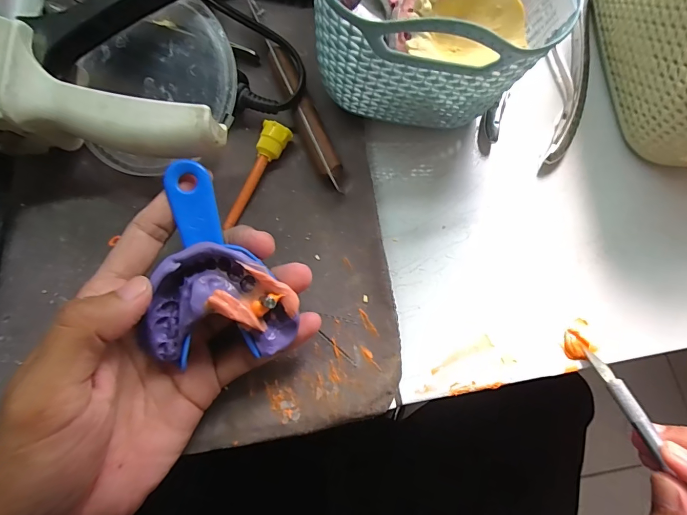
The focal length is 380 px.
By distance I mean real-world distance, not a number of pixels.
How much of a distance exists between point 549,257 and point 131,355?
0.222 meters

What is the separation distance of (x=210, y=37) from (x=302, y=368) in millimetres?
188

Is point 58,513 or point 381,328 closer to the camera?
point 58,513

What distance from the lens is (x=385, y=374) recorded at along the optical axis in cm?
20.3

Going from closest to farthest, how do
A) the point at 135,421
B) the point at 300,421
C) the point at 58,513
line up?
the point at 58,513 → the point at 135,421 → the point at 300,421

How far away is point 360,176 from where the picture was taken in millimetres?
223

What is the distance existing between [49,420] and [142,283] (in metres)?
0.055

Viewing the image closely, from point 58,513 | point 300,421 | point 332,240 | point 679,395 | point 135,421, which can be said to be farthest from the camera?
point 679,395

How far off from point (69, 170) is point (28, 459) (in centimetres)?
16.8

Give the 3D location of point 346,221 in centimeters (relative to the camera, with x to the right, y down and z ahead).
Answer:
(0.2, -2.1, 22.1)

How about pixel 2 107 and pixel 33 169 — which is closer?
pixel 2 107

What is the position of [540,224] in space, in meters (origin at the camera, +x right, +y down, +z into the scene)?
(0.116, -0.019, 0.224)

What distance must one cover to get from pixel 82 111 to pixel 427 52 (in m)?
0.170

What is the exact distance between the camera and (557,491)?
0.418 meters

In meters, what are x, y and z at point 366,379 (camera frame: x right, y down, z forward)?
(0.012, 0.064, 0.202)

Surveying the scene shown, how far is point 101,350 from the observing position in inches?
5.76

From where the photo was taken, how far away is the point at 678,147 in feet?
0.671

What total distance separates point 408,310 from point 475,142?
0.370ft

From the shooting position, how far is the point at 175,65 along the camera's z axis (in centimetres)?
21.5

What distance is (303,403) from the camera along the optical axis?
0.199 m

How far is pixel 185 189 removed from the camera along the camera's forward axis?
0.186 m

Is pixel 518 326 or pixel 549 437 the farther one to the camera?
pixel 549 437

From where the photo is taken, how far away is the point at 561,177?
0.756 feet
